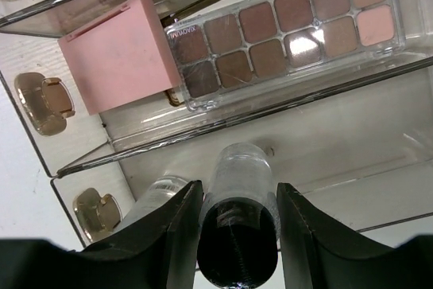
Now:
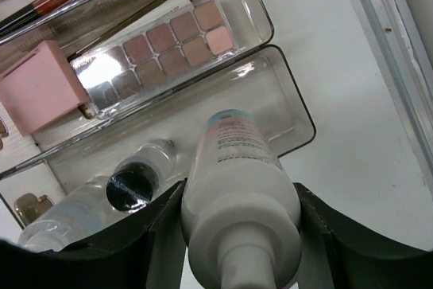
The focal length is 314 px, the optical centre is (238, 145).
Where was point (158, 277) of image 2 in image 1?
on the gripper
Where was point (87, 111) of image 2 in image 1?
[174, 95]
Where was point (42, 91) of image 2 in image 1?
[124, 63]
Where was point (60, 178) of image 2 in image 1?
[127, 171]
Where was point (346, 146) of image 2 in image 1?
out of view
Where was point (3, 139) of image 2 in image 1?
[68, 119]
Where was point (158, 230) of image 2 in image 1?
on the gripper
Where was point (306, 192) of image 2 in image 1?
on the gripper
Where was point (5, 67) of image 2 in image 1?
[80, 23]
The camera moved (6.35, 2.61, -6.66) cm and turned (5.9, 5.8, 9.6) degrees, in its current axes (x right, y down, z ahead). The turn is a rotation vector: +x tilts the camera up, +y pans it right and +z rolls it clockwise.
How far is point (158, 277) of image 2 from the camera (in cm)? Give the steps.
Match in image 1: it moves with the camera, so can't triangulate
Estimated depth ≈ 8.9 cm
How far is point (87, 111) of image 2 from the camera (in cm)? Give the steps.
Match in image 1: (174, 95)
Lens distortion: small
Corrected for the turn = (174, 95) rotated by (-5.9, -5.8, -9.6) degrees = (136, 141)
Disparity in x = 136 − 87 = 49 px
Pixels from centre = 136 − 238 = -102 px
Depth = (focal length × move right − pixels from centre × move ahead) / disparity = (314 × 6.35 − (-102) × (-6.66)) / 49 = (1993.9 − 679.32) / 49 = 1314.58 / 49 = 26.8 cm
